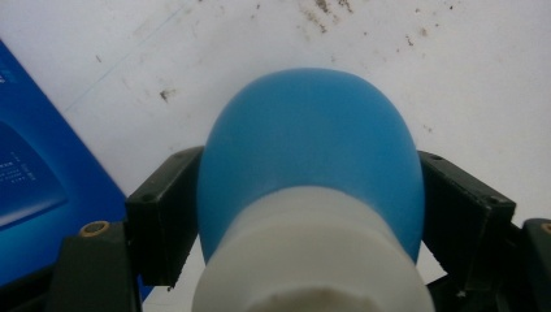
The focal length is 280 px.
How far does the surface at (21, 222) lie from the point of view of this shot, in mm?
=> ~165 millimeters.
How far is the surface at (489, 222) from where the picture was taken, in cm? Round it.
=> ~7 centimeters.
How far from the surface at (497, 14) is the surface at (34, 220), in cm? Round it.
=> ~33 centimeters.
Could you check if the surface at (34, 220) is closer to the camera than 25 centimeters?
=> Yep.
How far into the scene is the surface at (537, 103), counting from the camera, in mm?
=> ~201 millimeters.
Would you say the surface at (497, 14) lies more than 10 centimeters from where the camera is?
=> Yep.
